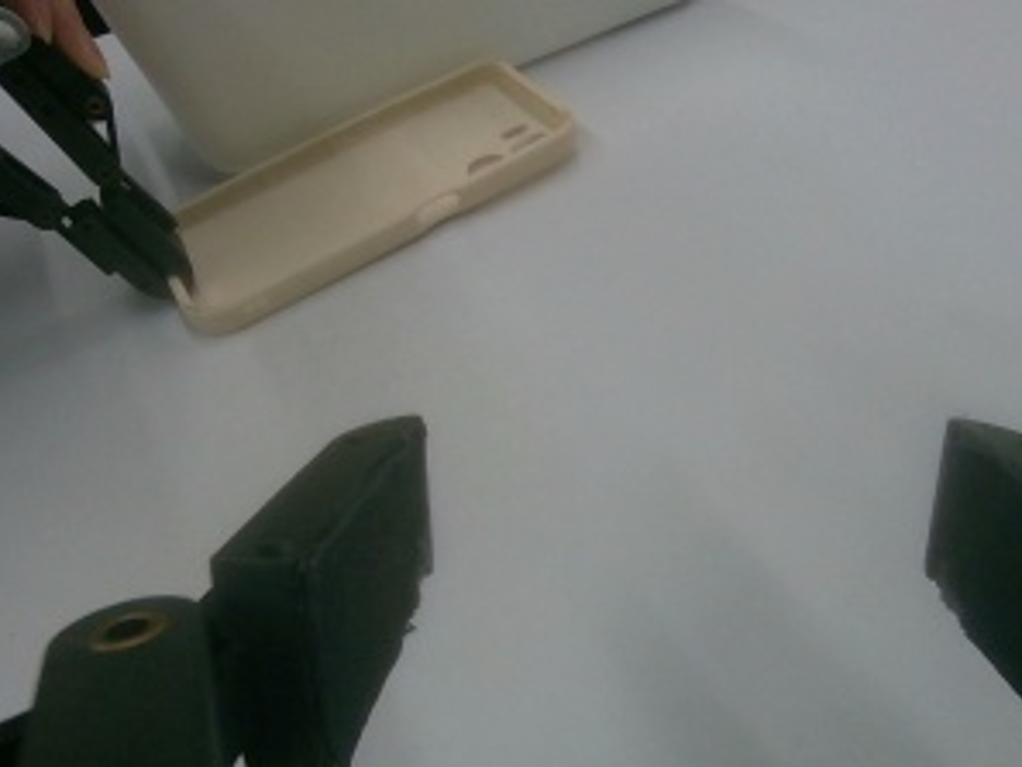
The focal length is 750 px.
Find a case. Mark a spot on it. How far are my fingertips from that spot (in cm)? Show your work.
Where the fingertips would meet: at (670, 456), depth ≈ 11.2 cm
Case: at (418, 163), depth ≈ 31.9 cm
Ahead = object depth - fingertip depth = 31.9 - 11.2 = 20.7 cm
Right of the fingertips ≈ -9.2 cm
Down from the fingertips ≈ -11.3 cm
Straight-line distance = √(ahead² + right² + down²) = √(20.7² + (-9.2)² + (-11.3)²) = 25.3 cm
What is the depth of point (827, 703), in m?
0.168
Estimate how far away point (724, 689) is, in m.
0.172
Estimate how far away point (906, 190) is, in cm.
27.2
